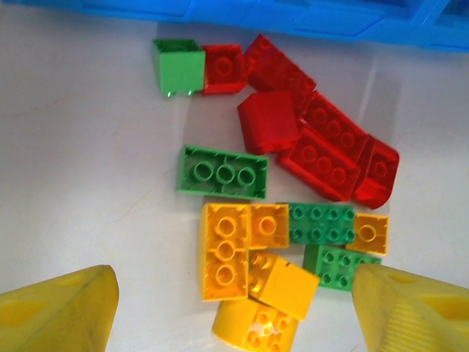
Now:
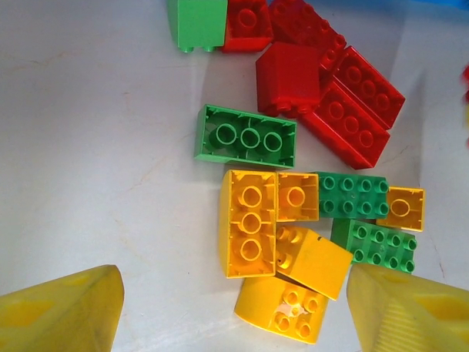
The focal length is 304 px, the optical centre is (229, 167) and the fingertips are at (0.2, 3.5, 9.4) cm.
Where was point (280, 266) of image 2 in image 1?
[252, 289]
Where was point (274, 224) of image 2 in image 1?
[247, 251]
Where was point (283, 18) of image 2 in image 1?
[257, 64]
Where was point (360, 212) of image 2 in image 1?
[328, 239]
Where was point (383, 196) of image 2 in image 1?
[350, 223]
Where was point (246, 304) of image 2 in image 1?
[222, 324]
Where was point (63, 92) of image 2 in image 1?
[58, 134]
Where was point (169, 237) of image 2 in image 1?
[152, 263]
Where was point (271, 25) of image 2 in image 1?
[245, 70]
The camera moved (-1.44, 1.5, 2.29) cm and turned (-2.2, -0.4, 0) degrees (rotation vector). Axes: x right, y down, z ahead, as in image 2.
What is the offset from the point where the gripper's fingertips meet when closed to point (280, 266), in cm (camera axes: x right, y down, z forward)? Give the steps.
In image 1: (252, 289)
Lens distortion: small
Without the rotation = (252, 289) rotated by (2.2, 0.4, 0) degrees = (254, 276)
Disparity in x = 254 - 280 = -26 px
Pixels from centre = 254 - 229 = 25 px
Depth = (focal length * move right - pixels from centre * move ahead) / disparity = (304 * (-1.44) - 25 * 2.29) / (-26) = (-437.76 - 57.25) / (-26) = -495.01 / (-26) = 19.0 cm
Right of the camera = (x - centre x) * depth / focal length = (280 - 229) * 19.0 / 304 = 3.2 cm
Down from the camera = (y - centre y) * depth / focal length = (266 - 167) * 19.0 / 304 = 6.2 cm
Offset = (right, down, depth) - fingertips = (3.2, 6.2, 19.0) - (0.2, 3.5, 9.4) = (3.0, 2.7, 9.6) cm
Between the fingers? no
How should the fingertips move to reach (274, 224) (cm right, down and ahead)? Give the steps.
In image 1: (247, 251)
Lens distortion: small
Without the rotation = (247, 251) rotated by (2.2, 0.4, 0) degrees = (249, 239)
Disparity in x = 249 - 274 = -25 px
Pixels from centre = 249 - 229 = 20 px
Depth = (focal length * move right - pixels from centre * move ahead) / disparity = (304 * (-1.44) - 20 * 2.29) / (-25) = (-437.76 - 45.8) / (-25) = -483.56 / (-25) = 19.3 cm
Right of the camera = (x - centre x) * depth / focal length = (274 - 229) * 19.3 / 304 = 2.9 cm
Down from the camera = (y - centre y) * depth / focal length = (224 - 167) * 19.3 / 304 = 3.6 cm
Offset = (right, down, depth) - fingertips = (2.9, 3.6, 19.3) - (0.2, 3.5, 9.4) = (2.7, 0.1, 9.9) cm
Between the fingers? no
